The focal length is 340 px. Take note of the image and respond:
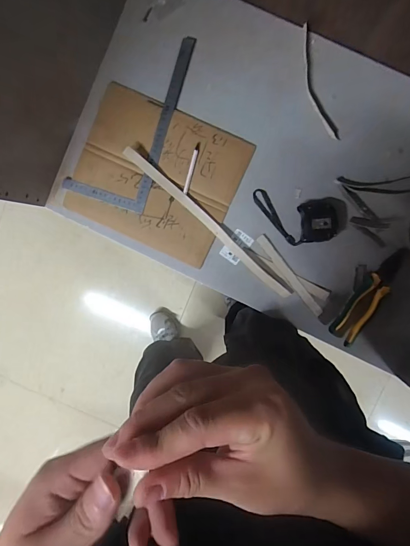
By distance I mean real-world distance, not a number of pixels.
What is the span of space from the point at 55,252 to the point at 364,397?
4.497ft

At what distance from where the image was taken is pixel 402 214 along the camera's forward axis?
61.0cm

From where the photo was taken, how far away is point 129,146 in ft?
2.107

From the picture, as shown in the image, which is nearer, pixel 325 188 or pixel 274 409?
pixel 274 409

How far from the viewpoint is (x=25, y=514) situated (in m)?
0.191

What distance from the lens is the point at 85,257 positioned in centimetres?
135.8

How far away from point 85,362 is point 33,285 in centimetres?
37.7

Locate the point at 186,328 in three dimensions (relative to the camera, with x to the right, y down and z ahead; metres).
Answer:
(-0.071, 0.216, 1.328)

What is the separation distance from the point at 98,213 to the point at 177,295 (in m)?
0.684

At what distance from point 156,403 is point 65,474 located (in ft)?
0.230

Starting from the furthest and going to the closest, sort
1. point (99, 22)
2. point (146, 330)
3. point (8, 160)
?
point (146, 330)
point (99, 22)
point (8, 160)

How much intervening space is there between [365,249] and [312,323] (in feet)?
0.559

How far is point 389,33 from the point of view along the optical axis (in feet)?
1.708

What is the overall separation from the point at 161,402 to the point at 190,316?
3.727 ft

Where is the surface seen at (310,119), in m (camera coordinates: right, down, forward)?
(0.192, -0.279, 0.618)

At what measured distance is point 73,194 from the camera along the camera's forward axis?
2.188ft

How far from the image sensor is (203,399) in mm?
191

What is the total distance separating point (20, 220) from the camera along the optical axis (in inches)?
53.14

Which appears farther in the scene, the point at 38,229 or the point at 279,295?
the point at 38,229

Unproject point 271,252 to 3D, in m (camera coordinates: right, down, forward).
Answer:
(0.127, -0.039, 0.650)

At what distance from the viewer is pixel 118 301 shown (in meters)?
1.358

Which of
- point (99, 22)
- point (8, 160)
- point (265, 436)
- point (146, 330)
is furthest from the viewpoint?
point (146, 330)

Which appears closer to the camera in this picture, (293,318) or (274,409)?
(274,409)
